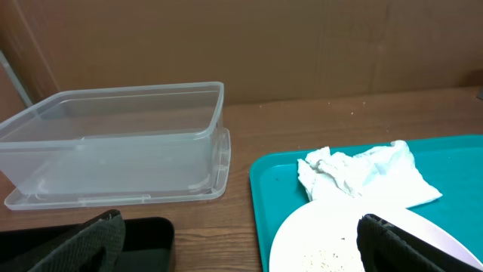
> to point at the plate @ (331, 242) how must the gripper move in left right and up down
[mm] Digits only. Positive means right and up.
[+93, -138]
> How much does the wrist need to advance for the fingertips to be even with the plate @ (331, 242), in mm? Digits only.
109
